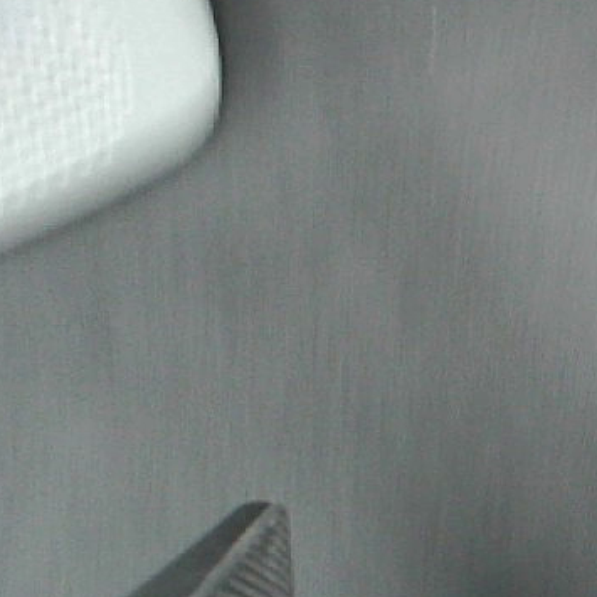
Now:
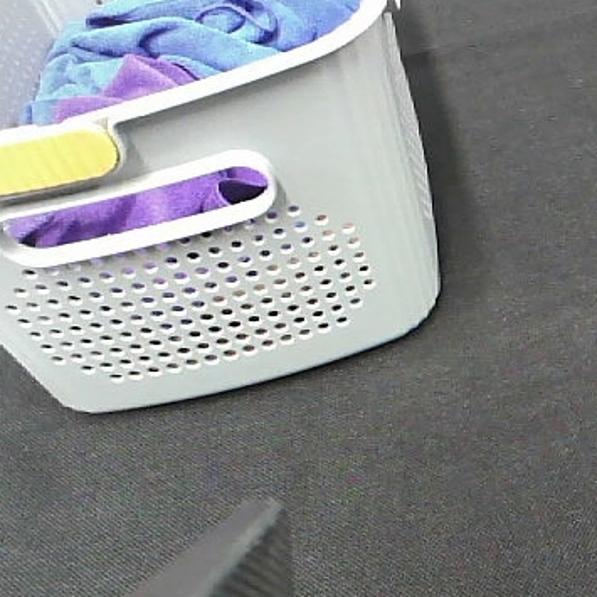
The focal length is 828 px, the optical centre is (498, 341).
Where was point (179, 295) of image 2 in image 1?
out of view
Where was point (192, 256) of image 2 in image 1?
out of view
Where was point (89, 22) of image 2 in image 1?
out of view
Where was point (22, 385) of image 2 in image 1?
out of view
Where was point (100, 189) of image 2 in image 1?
out of view
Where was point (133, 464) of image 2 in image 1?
out of view
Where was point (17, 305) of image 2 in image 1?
out of view
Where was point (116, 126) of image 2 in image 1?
out of view
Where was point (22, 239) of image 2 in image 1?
out of view
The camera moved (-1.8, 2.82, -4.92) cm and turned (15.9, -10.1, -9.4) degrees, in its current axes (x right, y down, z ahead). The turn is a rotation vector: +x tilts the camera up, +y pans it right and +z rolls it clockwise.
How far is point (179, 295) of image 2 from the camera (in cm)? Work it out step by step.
Same point in image 1: out of view, so can't triangulate
Depth by eye ≈ 40.6 cm
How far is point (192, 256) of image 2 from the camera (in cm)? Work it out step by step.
Same point in image 1: out of view, so can't triangulate
Depth by eye ≈ 39.3 cm
